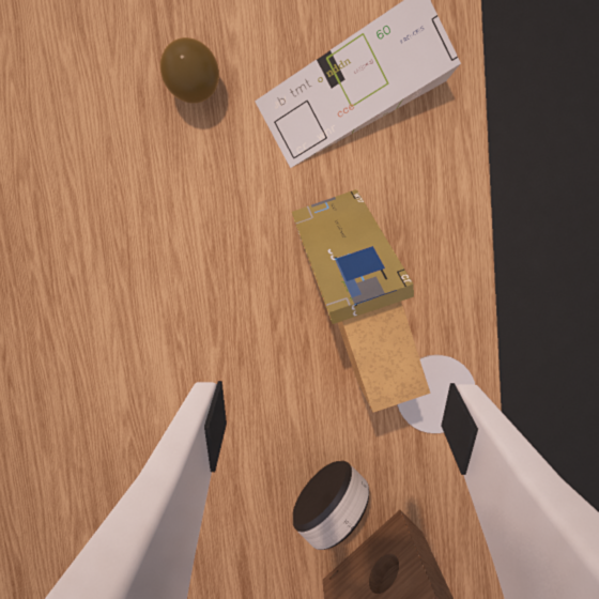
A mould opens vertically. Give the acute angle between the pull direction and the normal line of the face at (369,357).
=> About 0°.
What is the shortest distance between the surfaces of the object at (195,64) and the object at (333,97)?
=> About 4.1 centimetres.
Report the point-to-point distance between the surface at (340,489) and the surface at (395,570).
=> About 12.3 centimetres.
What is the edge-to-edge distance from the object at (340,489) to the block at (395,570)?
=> About 6.6 centimetres.
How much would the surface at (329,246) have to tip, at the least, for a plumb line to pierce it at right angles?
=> About 46°.
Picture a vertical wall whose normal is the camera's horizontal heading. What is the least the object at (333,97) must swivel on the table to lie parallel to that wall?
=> About 29°.
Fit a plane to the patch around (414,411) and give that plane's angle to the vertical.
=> About 90°.
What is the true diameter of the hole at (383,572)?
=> About 4.1 centimetres.
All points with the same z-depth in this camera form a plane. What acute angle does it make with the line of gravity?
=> About 85°.
